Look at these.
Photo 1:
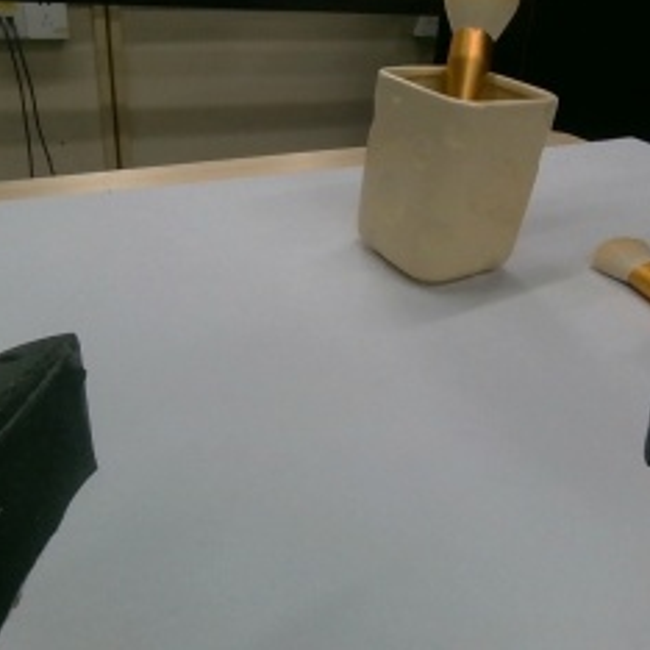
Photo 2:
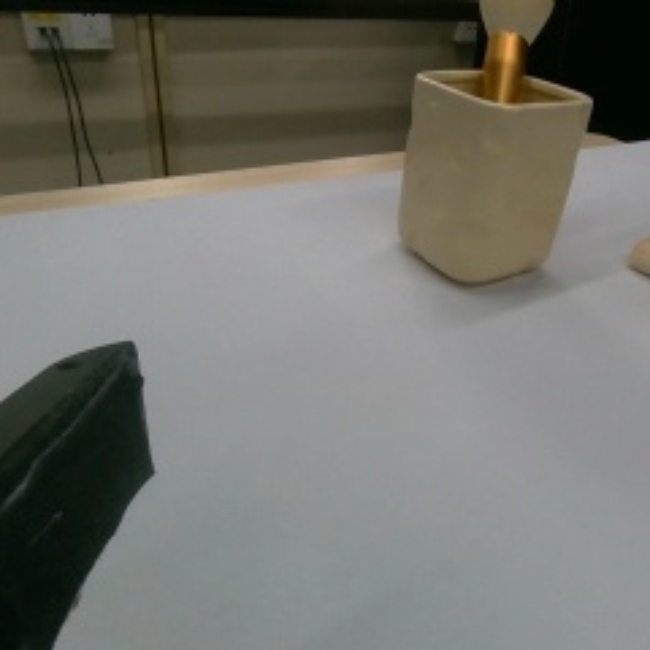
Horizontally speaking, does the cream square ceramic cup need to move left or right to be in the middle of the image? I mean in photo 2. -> left
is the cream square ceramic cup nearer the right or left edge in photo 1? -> right
